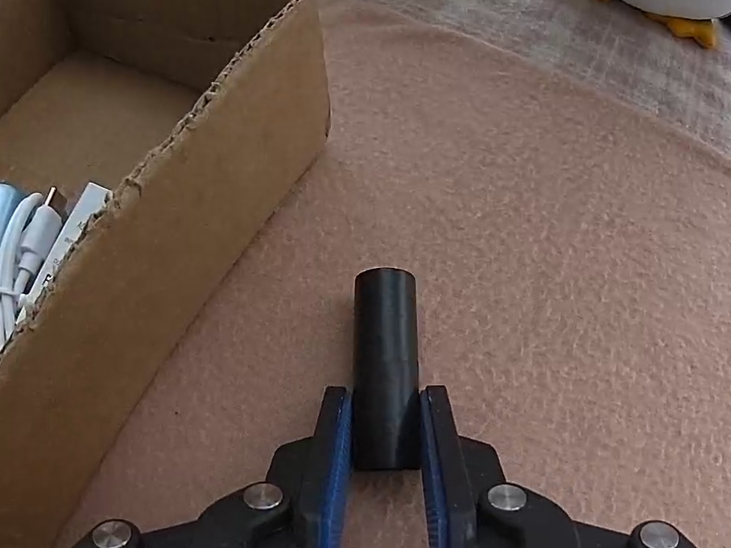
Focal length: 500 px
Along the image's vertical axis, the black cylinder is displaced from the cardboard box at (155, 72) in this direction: down.
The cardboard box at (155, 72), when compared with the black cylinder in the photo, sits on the left.
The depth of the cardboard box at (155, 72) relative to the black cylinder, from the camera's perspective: farther.
